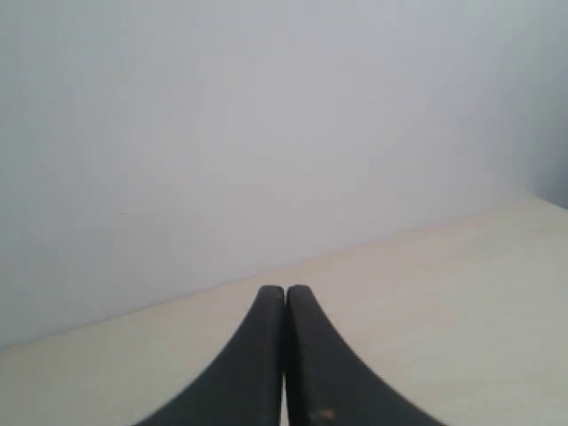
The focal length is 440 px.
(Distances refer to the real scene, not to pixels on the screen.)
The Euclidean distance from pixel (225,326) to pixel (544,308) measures 14.5 in.
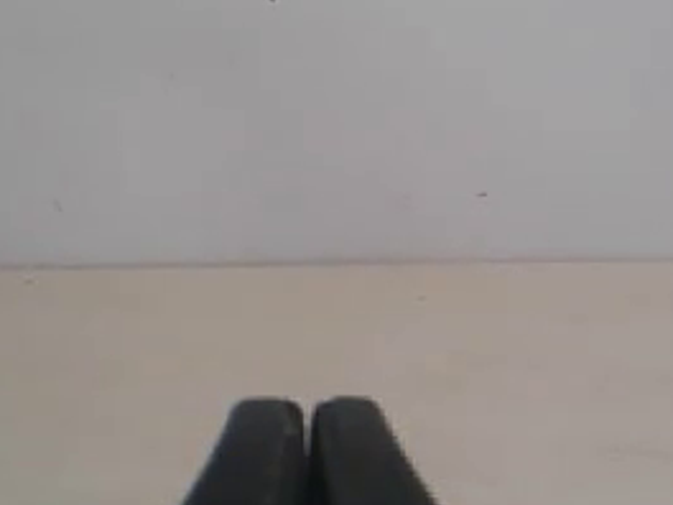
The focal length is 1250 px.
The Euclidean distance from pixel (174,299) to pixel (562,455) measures 9.3 in.
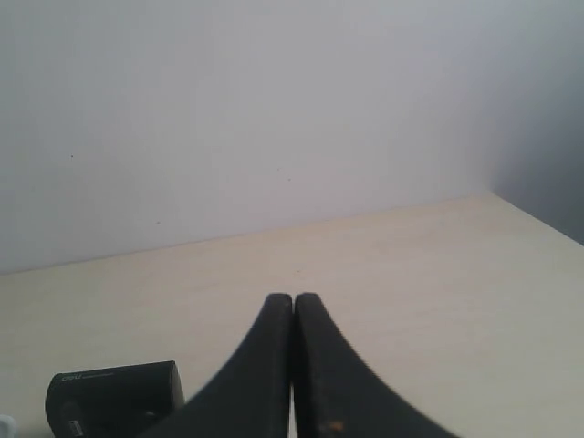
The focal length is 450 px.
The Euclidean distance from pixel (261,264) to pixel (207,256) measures 3.4 in.
